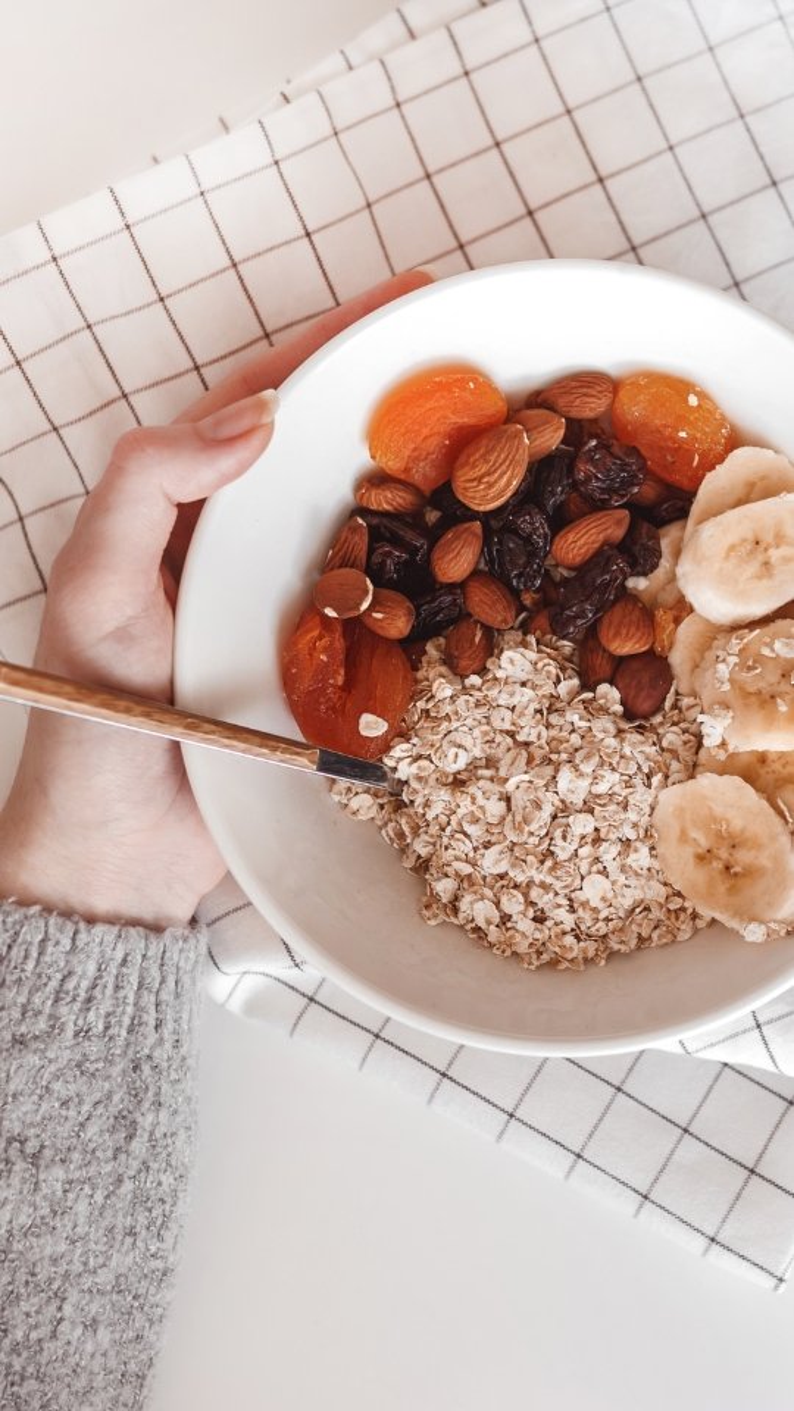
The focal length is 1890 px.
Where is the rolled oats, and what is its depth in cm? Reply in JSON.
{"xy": [535, 807], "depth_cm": 45.5}
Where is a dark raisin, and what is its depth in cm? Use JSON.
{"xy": [588, 593], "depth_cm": 46.7}
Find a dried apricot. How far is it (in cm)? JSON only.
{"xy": [346, 685], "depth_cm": 46.8}
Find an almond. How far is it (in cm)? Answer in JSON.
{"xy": [491, 466], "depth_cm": 45.8}
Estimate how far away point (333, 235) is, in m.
0.51
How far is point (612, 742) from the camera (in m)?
0.46
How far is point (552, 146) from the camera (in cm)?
50.8
